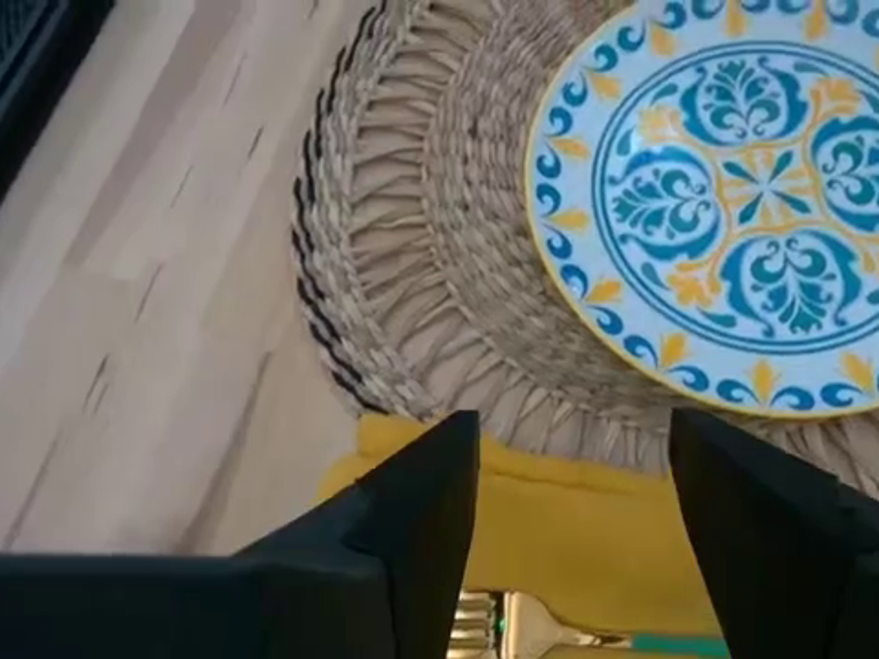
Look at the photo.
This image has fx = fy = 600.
Measured at the fingertips, my distance to the yellow napkin at 581,540 is 126mm.
